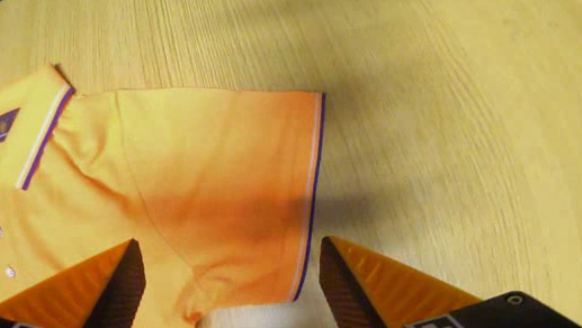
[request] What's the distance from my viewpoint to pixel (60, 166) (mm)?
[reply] About 234 millimetres
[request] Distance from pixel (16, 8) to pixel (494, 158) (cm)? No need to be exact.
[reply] About 47 centimetres
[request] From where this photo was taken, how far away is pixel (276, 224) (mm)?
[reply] About 221 millimetres
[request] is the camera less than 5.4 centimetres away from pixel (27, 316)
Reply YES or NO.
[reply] NO
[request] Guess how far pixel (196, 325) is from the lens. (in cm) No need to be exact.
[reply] About 21 centimetres
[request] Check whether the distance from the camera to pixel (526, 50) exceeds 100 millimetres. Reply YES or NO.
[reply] YES
